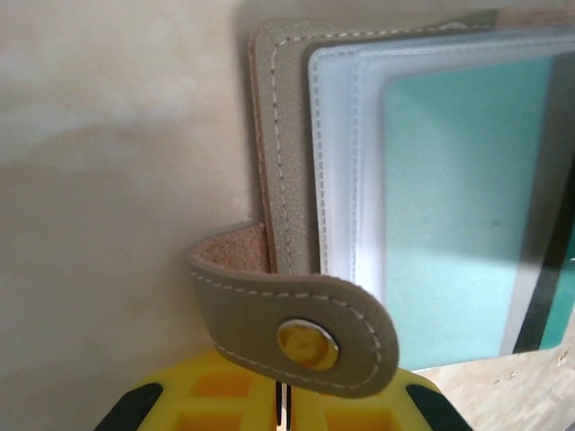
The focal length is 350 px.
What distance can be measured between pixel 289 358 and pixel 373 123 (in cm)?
4.8

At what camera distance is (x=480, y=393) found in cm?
17.3

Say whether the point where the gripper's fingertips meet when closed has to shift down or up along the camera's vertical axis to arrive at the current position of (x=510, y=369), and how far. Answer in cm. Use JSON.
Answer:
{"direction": "down", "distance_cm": 4.5}

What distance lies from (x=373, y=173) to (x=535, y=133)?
4.2 centimetres

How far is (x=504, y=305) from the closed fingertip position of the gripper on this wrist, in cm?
6.5

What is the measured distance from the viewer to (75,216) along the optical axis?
6.1 centimetres

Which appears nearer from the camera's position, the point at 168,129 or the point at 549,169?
the point at 168,129

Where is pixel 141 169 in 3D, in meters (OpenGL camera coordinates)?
(-0.025, 0.009, -0.064)

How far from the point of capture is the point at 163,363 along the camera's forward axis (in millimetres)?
79

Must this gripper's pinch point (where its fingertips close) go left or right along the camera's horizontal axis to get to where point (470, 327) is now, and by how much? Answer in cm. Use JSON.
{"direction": "right", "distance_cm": 5.4}

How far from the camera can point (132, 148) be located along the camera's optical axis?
6.2 centimetres

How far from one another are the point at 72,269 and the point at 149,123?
3.0 centimetres

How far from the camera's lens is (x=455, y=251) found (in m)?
0.090

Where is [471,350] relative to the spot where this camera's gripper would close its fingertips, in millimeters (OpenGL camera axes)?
(57, -6, -13)

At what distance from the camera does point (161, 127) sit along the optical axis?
0.063 metres

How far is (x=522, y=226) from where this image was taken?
3.61 inches

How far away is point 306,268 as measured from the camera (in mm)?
81

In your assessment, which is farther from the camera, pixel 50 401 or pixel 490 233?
pixel 490 233

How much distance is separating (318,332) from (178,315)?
35 mm

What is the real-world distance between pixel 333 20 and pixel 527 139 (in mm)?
55

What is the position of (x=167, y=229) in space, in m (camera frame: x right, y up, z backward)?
(-0.022, -0.002, -0.070)

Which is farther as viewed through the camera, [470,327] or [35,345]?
[470,327]

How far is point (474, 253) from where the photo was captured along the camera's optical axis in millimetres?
92

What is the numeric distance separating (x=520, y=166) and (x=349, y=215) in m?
0.046

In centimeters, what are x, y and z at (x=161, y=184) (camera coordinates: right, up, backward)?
(-2.3, 0.6, -6.6)
